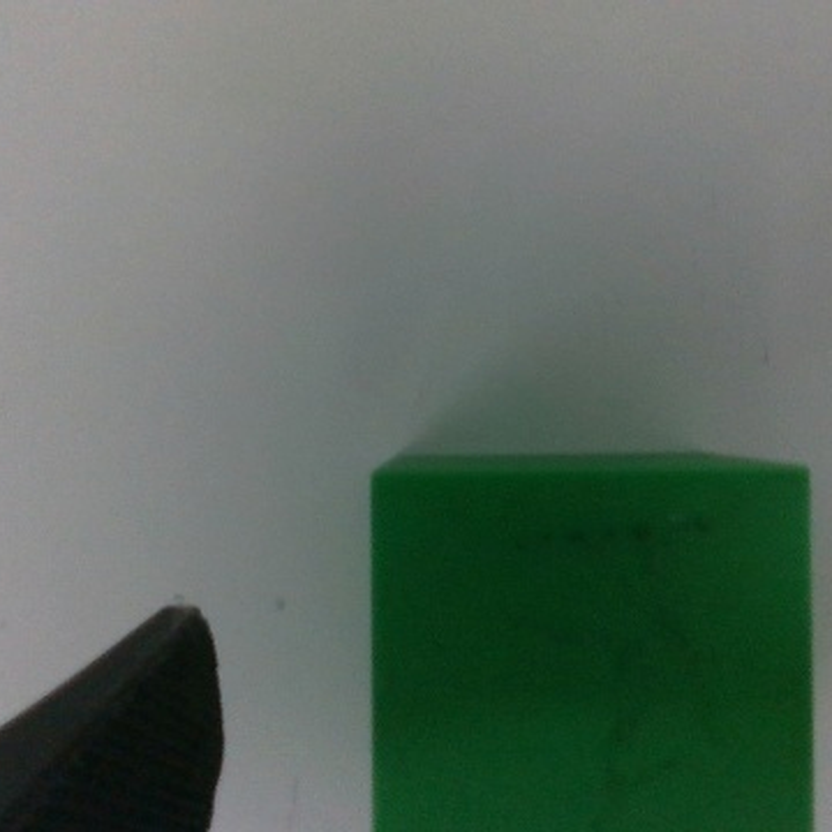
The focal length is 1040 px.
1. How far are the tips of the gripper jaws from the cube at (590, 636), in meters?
0.009 m
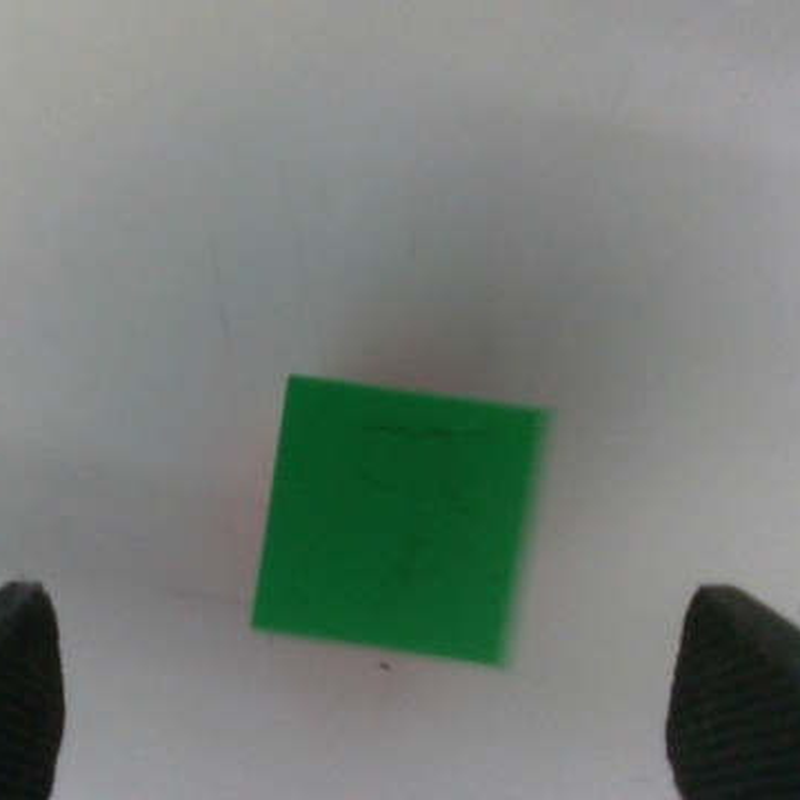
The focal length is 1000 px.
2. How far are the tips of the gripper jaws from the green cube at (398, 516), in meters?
0.075 m
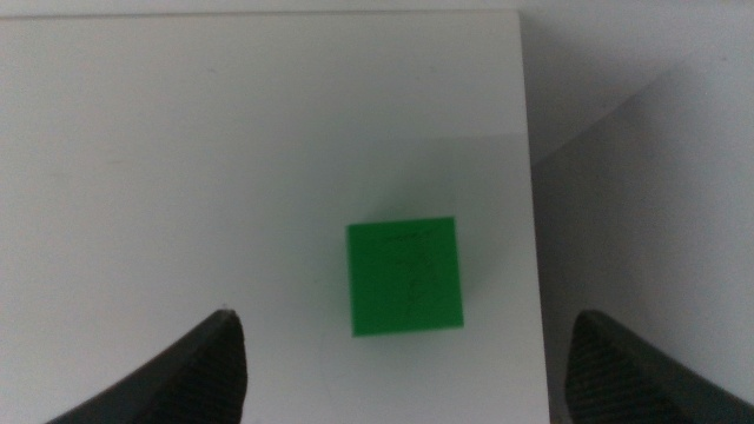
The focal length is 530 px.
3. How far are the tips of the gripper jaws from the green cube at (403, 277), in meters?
0.116 m
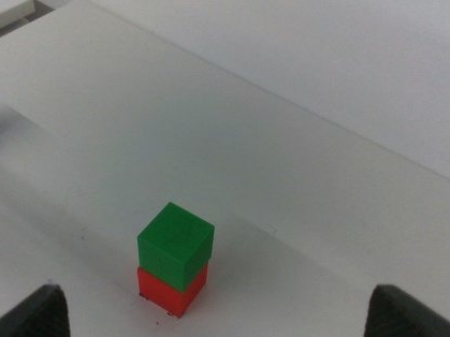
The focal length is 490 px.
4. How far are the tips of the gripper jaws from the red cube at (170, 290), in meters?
0.334 m
